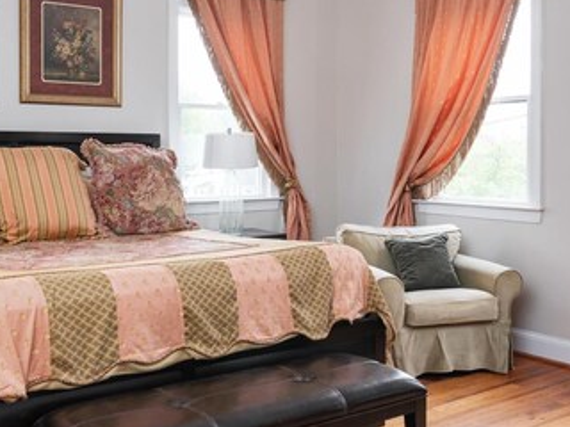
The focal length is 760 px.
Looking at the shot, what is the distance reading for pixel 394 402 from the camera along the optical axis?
2574 mm

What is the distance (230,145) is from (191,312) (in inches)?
90.5

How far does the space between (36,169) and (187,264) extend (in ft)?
4.63

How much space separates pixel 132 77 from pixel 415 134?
77.8 inches

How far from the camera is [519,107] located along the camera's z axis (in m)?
4.91

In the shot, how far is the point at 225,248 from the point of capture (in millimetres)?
3217

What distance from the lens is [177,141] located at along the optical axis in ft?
17.0

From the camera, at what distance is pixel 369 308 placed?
321 cm

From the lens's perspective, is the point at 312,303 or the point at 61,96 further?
the point at 61,96

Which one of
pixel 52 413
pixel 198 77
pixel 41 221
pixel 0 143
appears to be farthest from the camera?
pixel 198 77

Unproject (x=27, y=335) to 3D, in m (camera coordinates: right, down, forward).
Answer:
(-0.78, 0.37, 2.23)

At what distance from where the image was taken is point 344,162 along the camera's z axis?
6.04 metres

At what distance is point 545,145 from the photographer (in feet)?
15.4

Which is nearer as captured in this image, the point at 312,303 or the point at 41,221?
the point at 312,303

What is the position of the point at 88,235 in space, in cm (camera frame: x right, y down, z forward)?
(-98, 11, 370)

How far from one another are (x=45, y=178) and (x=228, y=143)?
1.39 meters

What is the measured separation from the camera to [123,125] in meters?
4.90

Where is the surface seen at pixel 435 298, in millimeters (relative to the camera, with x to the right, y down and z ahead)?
(842, 480, 4349)

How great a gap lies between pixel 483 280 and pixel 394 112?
63.6 inches

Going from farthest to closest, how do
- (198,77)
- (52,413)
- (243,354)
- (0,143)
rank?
(198,77) > (0,143) > (243,354) > (52,413)

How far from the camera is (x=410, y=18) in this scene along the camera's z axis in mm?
5482

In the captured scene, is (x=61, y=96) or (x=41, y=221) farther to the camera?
(x=61, y=96)

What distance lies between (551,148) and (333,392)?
282 centimetres
